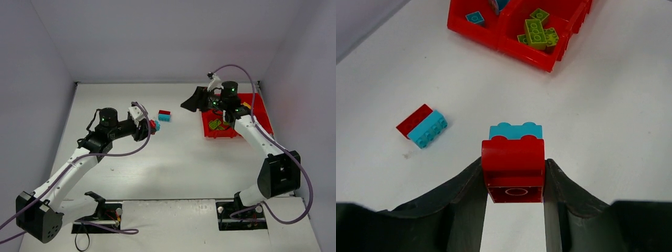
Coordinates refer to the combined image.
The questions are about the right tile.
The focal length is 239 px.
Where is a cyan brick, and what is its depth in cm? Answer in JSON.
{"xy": [514, 131], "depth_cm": 13.5}
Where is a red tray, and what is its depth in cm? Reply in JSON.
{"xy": [520, 50], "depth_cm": 44.7}
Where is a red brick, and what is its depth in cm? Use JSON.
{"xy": [514, 169], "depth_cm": 11.9}
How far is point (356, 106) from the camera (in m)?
0.438
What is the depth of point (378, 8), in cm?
53.9
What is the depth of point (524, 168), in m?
0.118
